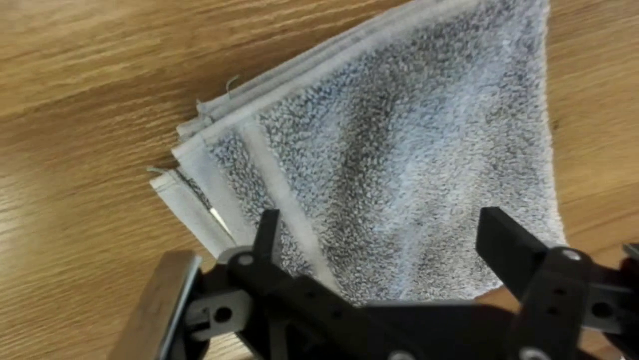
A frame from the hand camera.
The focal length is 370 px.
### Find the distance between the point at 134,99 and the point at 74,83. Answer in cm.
2cm.

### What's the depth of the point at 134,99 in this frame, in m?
0.16m.

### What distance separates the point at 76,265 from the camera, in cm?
19cm.

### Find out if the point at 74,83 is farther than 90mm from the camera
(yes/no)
Yes.

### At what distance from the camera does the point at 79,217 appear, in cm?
18cm.

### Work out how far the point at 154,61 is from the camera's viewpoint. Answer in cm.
16cm.

